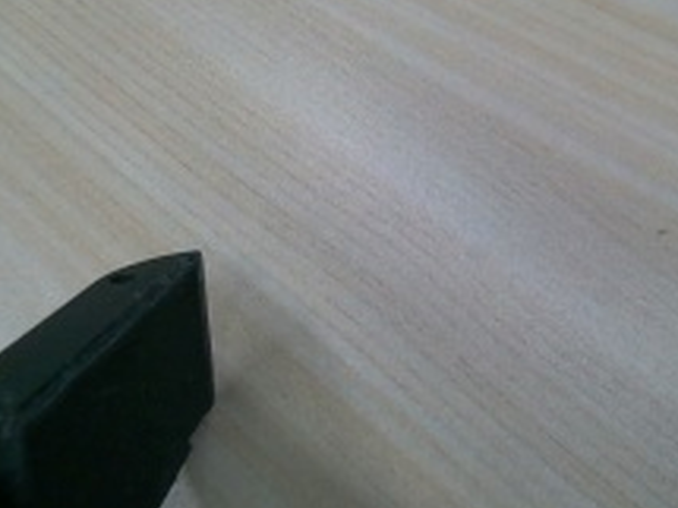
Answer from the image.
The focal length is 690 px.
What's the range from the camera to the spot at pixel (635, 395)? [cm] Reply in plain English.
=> From where the picture was taken, the spot at pixel (635, 395) is about 9.6 cm away.
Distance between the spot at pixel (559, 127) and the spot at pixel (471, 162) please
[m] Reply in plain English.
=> A string stretched from the spot at pixel (559, 127) to the spot at pixel (471, 162) would measure 0.017 m.
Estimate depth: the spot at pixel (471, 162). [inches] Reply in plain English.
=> The spot at pixel (471, 162) sits 4.6 in from the camera.
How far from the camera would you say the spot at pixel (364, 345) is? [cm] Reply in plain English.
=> From where the picture was taken, the spot at pixel (364, 345) is about 10.6 cm away.
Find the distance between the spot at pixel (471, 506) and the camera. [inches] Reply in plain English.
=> The spot at pixel (471, 506) appears at a camera distance of 3.7 in.
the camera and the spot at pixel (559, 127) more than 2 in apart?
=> yes
